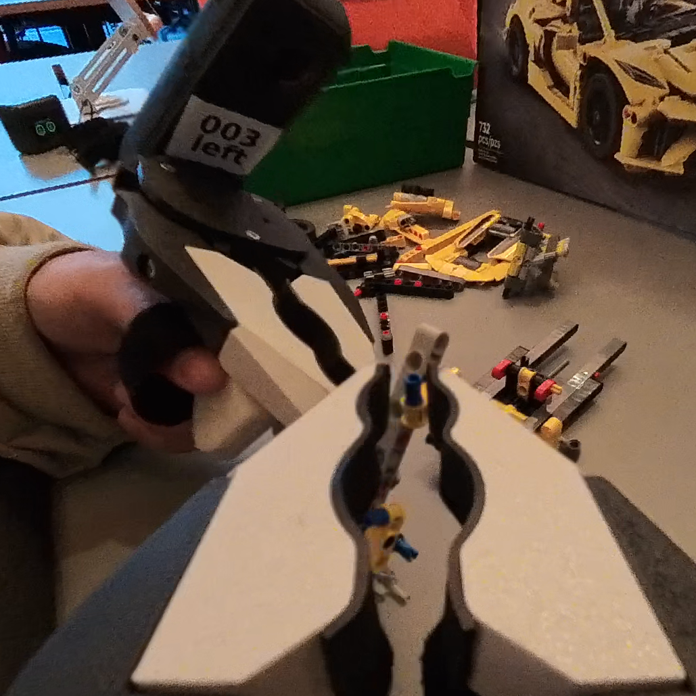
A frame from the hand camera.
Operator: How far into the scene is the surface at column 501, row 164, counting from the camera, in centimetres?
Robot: Maybe 61.9 cm.
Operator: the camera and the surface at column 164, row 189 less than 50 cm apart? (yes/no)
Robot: yes
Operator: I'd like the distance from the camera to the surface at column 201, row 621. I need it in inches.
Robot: Its depth is about 2.7 in.
